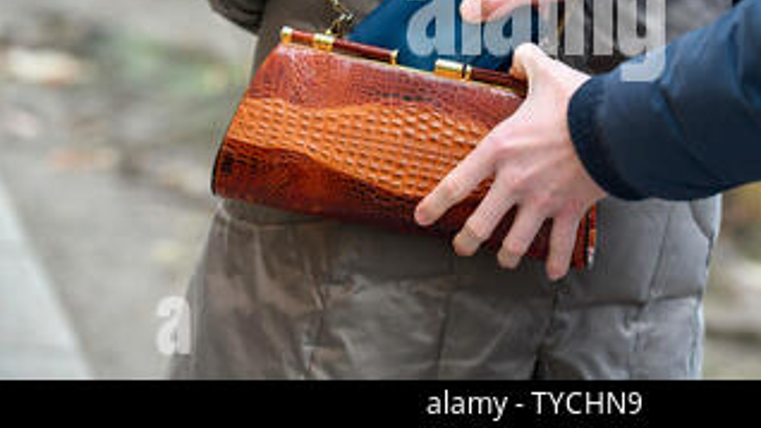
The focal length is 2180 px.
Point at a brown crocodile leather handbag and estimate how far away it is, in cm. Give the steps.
Position in the image: (364, 135)
Opposite edges: (235, 115), (594, 211)
Apparent size = sqrt((594 - 235)**2 + (211 - 115)**2) = 372 px
Actual size ~ 27.6 cm
Distance from the camera = focal length * actual size / apparent size = 2180 * 27.6 / 372 = 161.7 cm
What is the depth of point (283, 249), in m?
1.78
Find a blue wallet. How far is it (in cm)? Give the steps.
Position in the image: (441, 20)
Opposite edges: (345, 37), (534, 13)
Apparent size = sqrt((534 - 345)**2 + (37 - 13)**2) = 191 px
Actual size ~ 14.6 cm
Distance from the camera = focal length * actual size / apparent size = 2180 * 14.6 / 191 = 166.6 cm
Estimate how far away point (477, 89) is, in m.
1.62
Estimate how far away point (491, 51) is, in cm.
167.8
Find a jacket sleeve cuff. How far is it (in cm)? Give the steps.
Position in the image: (594, 142)
Opposite edges: (577, 92), (618, 197)
Apparent size = sqrt((618 - 577)**2 + (197 - 92)**2) = 113 px
Actual size ~ 7.6 cm
Distance from the camera = focal length * actual size / apparent size = 2180 * 7.6 / 113 = 146.6 cm
